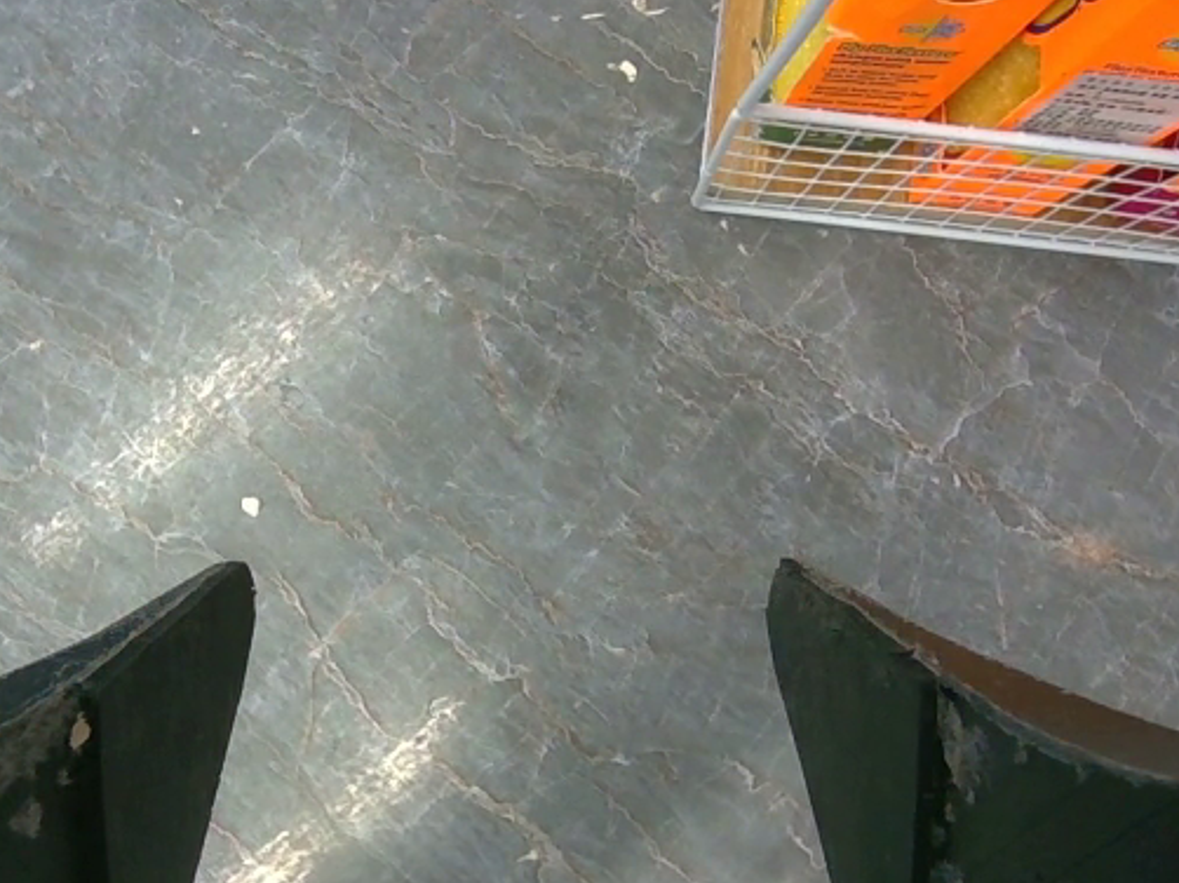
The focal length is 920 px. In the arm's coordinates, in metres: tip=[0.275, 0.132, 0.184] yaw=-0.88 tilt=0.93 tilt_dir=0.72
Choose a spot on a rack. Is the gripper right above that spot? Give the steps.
Rack: at (1126, 221)
Spot straight below the gripper: (526, 552)
Error right in the image ≈ 0.194 m
Error up in the image ≈ 0.106 m
Image right, in the arm's axes = (cos(yaw), sin(yaw)) = (cos(-0.88), sin(-0.88)) = (0.637, -0.771)
Image up, in the arm's axes = (-sin(yaw), cos(yaw)) = (0.771, 0.637)
Move = error right * image right + error up * image up = 0.194 * (0.637, -0.771) + 0.106 * (0.771, 0.637) = (0.205, -0.082) m
New position = tip + move = (0.275, 0.132) + (0.205, -0.082) = (0.480, 0.050) m
Length of the move = sqrt(0.205^2 + (-0.082)^2) = 0.221 m
Lined up (within 0.02 m)? 0.221 >= 0.02, so no
